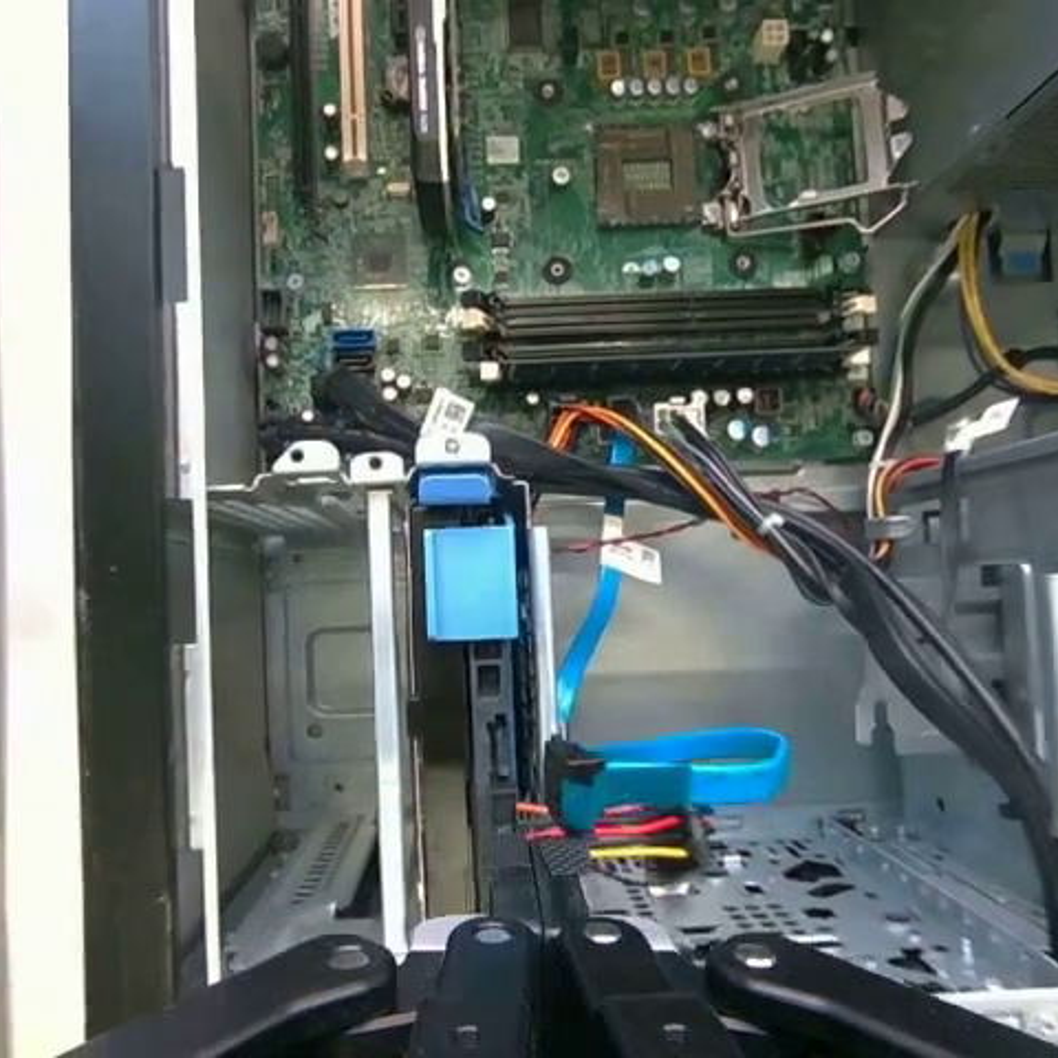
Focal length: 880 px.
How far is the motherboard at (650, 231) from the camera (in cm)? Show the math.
Physical span ≈ 24.5 cm
Endpoints: (258, 231), (867, 231)
Apparent span = 867 - 258 = 609 px
Distance from the camera = focal length · physical span / apparent span = 880 · 24.5 / 609 = 35.4 cm
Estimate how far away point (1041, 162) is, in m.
0.301
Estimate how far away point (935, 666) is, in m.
0.250
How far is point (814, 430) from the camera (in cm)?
35.0
